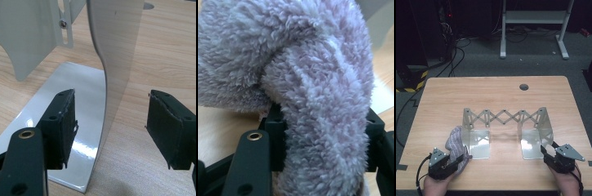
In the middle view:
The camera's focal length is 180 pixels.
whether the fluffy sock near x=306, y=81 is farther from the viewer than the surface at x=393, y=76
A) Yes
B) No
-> B
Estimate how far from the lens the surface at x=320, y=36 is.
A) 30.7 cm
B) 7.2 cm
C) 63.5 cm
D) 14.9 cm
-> B
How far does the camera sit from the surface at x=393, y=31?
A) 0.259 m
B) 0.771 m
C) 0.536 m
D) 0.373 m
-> A
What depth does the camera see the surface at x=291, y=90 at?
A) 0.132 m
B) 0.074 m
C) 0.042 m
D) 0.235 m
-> B
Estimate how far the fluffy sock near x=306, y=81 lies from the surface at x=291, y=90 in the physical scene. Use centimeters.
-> 0.8 cm
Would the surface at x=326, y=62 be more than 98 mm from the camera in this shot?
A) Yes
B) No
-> B
